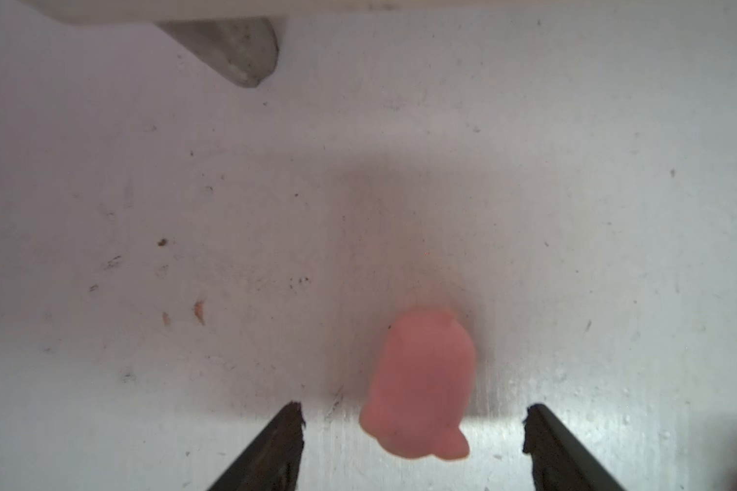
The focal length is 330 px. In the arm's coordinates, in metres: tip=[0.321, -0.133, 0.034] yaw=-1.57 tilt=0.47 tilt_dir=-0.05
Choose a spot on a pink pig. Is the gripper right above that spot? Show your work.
Pink pig: pixel (418, 387)
Spot straight below the gripper: (413, 423)
Gap right in the picture ≈ 0.001 m
Gap up in the picture ≈ 0.010 m
Picture right, in the arm's axes = (cos(yaw), sin(yaw)) = (cos(-1.57), sin(-1.57)) = (0.001, -1.000)
Picture up, in the arm's axes = (-sin(yaw), cos(yaw)) = (1.000, 0.001)
Move = gap right * picture right + gap up * picture up = 0.001 * (0.001, -1.000) + 0.010 * (1.000, 0.001) = (0.010, -0.001) m
New position = tip + move = (0.321, -0.133) + (0.010, -0.001) = (0.331, -0.134) m
Distance to move = sqrt(0.010^2 + (-0.001)^2) = 0.010 m
Lined up (within 0.02 m)? 0.010 < 0.02, so yes
